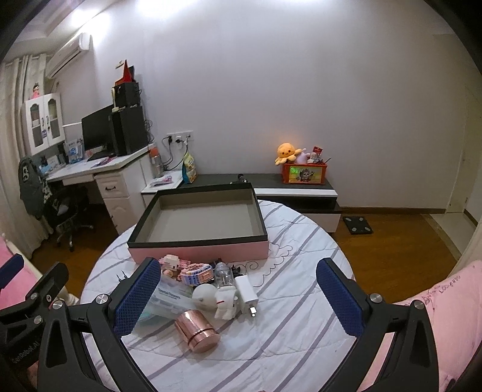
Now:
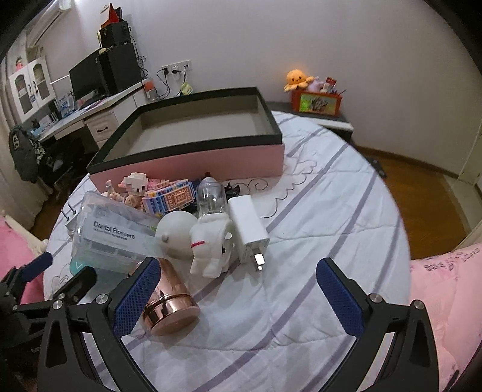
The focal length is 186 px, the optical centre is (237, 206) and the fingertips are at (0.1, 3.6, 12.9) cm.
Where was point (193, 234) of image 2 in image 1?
[217, 297]
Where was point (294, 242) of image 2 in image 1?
[273, 301]
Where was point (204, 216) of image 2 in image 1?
[221, 287]
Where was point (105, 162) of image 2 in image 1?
[143, 242]
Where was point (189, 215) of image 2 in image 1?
[212, 286]
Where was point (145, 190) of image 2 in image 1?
[179, 267]
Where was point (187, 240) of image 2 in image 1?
[214, 300]
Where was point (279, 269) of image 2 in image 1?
[264, 316]
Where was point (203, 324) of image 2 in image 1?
[221, 346]
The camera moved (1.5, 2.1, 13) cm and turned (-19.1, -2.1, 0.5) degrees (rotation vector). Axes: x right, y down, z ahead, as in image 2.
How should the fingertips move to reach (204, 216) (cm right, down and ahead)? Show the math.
Match in image 1: (221, 287)
Lens distortion: small
Corrected for the turn = (221, 287) rotated by (19.1, 2.1, -0.5) degrees = (229, 220)
Shift in x = 229 − 204 = 25 px
Pixels from centre = 229 − 237 = -8 px
Depth = (focal length × move right − pixels from centre × move ahead) ÷ shift = (186 × 1.5 − (-8) × 13) ÷ 25 = (279 − (-104)) ÷ 25 = 383 ÷ 25 = 15.3 cm
Right of the camera = (x − centre x) × depth ÷ focal length = (204 − 237) × 15.3 ÷ 186 = -2.7 cm
Down from the camera = (y − centre y) × depth ÷ focal length = (216 − 206) × 15.3 ÷ 186 = 0.8 cm
From the fingertips = (right, down, depth) − fingertips = (-2.7, 0.8, 15.3) − (0.1, 3.6, 12.9) = (-2.8, -2.8, 2.4) cm
Between the fingers? no
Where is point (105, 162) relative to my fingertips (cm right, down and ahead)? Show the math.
Match in image 1: (143, 242)
Lens distortion: too large to triangulate
Depth by eye ≈ 20.3 cm
Right of the camera ≈ -18.1 cm
Down from the camera ≈ -6.1 cm
From the fingertips = (right, down, depth) − fingertips = (-18.1, -6.1, 20.3) − (0.1, 3.6, 12.9) = (-18.2, -9.7, 7.4) cm
Between the fingers? no
